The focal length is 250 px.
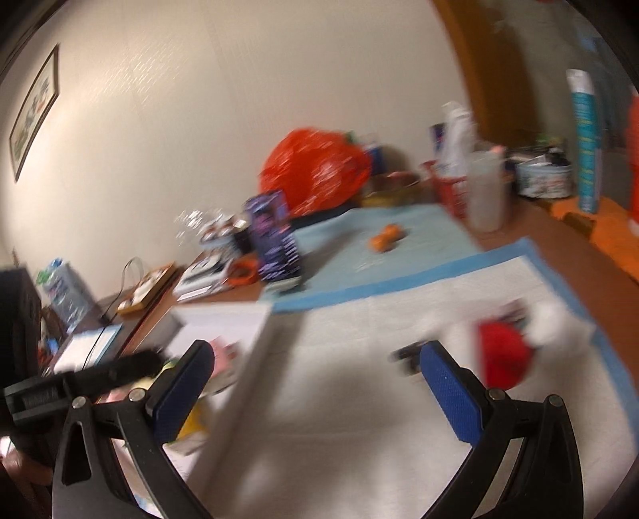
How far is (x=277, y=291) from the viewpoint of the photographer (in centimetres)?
43.7

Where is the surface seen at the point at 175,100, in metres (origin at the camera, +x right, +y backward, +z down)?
(-0.512, -0.623, -0.616)

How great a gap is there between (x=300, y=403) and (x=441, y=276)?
0.260 meters

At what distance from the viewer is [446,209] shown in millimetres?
491

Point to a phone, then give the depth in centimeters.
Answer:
(272, 235), 43.0 centimeters

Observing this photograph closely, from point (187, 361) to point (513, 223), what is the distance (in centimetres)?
55.4

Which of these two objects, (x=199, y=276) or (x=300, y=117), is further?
(x=300, y=117)

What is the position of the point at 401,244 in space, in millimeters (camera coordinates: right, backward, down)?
(160, -446, -48)

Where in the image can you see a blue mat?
(399, 227)

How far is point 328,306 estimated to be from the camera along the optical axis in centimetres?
36.2

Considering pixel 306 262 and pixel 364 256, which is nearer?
pixel 364 256

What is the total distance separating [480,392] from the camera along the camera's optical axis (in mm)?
64

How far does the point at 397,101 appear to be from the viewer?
62.8cm

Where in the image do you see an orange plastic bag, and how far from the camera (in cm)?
[316, 171], 55.5 cm

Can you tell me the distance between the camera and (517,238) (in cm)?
33.6

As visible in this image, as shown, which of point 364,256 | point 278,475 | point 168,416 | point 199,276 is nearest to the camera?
point 168,416

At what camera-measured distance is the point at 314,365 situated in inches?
10.79

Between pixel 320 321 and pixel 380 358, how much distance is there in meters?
0.108

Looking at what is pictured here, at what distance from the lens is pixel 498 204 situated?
1.122ft

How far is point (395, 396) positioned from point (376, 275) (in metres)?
0.215

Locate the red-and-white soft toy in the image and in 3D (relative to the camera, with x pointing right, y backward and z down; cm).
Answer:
[505,360], at (15.4, -14.8, 7.4)
